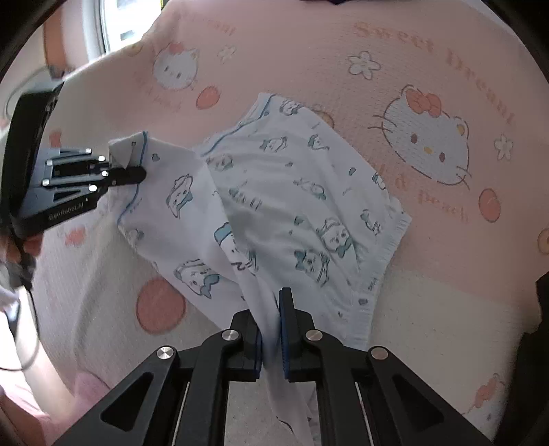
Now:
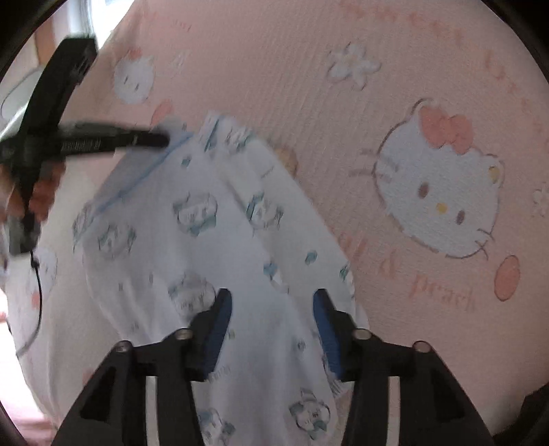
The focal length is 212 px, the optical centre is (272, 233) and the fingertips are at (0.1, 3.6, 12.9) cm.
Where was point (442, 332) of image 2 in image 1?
[448, 231]
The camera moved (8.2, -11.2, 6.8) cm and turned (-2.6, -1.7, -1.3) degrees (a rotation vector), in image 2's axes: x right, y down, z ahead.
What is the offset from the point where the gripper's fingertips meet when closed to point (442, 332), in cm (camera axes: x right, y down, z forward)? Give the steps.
Same point in image 1: (448, 231)
Lens distortion: too large to triangulate
Estimated depth ≈ 15.4 cm
Right of the camera ≈ 18.3 cm
Down from the camera ≈ 10.6 cm
From the fingertips = (right, down, depth) − fingertips = (18.3, 10.6, 15.4) − (0.1, 3.6, 12.9) = (18.2, 7.0, 2.5) cm
Between the fingers? no
